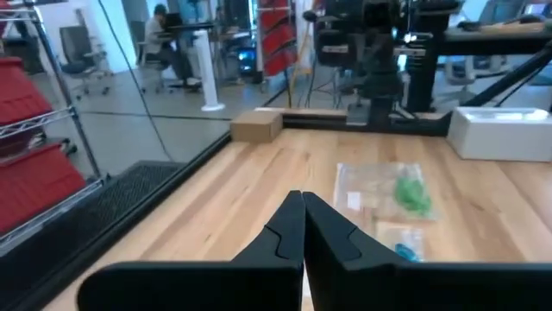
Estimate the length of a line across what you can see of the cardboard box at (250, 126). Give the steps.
Real size ≈ 13.2 cm
Edges: (230, 125), (281, 128)
Size in pixels = √((281 - 230)² + (128 - 125)²) = 51 px
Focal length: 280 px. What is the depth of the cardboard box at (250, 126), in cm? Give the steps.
Distance = focal length · real size / size in pixels = 280 · 13.2 / 51 = 72.5 cm
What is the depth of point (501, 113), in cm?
55.5
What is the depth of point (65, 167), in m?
1.144
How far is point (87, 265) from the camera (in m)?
0.362
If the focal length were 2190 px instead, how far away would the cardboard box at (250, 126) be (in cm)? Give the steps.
Distance = focal length · real size / size in pixels = 2190 · 13.2 / 51 = 566.8 cm
